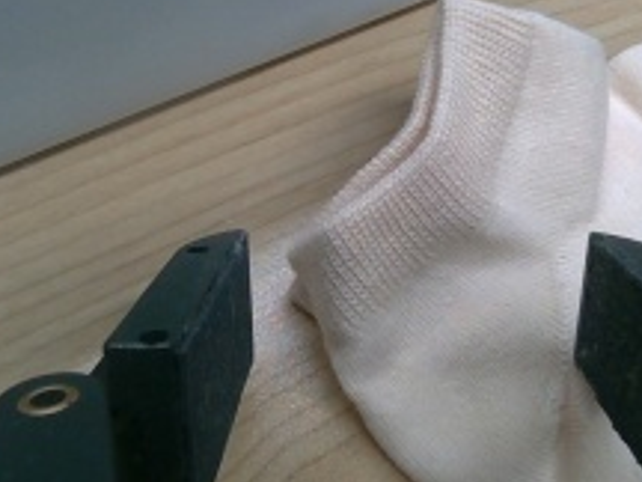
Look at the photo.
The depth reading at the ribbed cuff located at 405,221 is four inches.
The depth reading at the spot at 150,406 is three inches.
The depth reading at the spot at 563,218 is four inches.
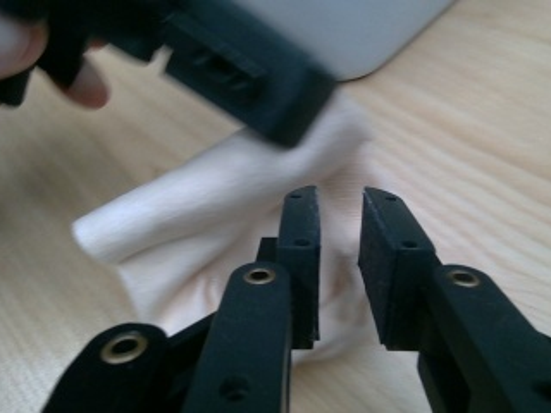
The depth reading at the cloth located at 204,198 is four inches.
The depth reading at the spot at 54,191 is seven inches.
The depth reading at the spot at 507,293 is five inches.
